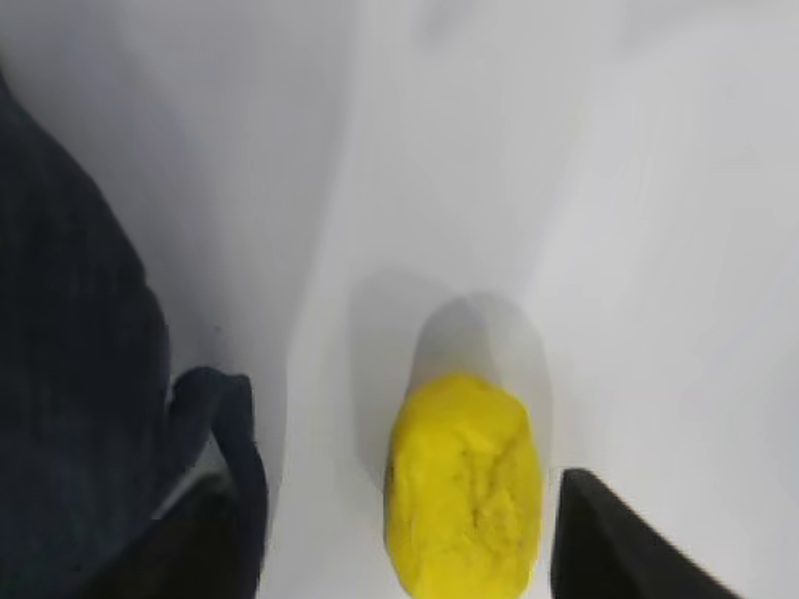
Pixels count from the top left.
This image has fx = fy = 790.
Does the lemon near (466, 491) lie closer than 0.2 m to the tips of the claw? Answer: Yes
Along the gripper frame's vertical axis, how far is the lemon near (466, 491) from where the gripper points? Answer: Down by 0.052 m
